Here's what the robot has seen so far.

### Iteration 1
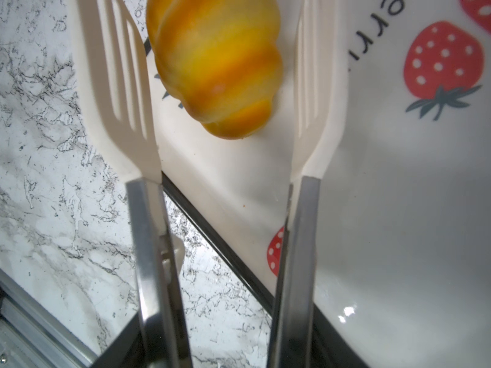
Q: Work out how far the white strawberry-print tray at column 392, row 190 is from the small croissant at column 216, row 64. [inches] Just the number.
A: 4.4
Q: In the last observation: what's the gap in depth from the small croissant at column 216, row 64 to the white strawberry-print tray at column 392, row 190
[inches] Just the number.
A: 1.4

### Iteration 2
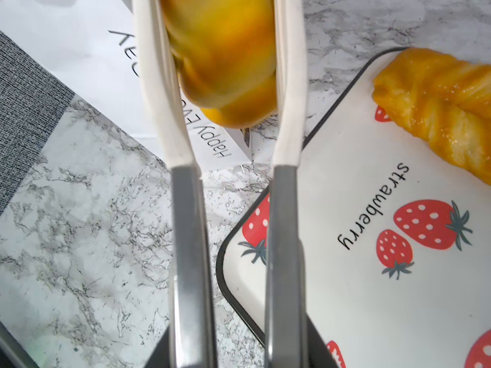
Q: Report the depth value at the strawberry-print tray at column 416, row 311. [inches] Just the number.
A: 10.3
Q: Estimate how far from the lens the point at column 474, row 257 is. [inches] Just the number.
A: 10.1
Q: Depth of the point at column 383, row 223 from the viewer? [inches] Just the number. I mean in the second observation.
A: 11.5
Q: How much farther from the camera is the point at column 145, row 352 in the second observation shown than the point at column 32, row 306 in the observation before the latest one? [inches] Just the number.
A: 5.2
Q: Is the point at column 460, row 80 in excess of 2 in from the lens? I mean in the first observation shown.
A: yes
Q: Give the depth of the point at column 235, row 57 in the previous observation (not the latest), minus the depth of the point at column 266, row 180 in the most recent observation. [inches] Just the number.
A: -10.8
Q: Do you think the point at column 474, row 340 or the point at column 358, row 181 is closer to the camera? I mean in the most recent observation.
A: point at column 474, row 340
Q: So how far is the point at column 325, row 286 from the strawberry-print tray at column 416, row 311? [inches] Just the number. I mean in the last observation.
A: 3.2
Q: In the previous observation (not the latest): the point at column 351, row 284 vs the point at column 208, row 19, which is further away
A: point at column 351, row 284
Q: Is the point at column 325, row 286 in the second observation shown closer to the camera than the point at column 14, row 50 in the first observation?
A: no
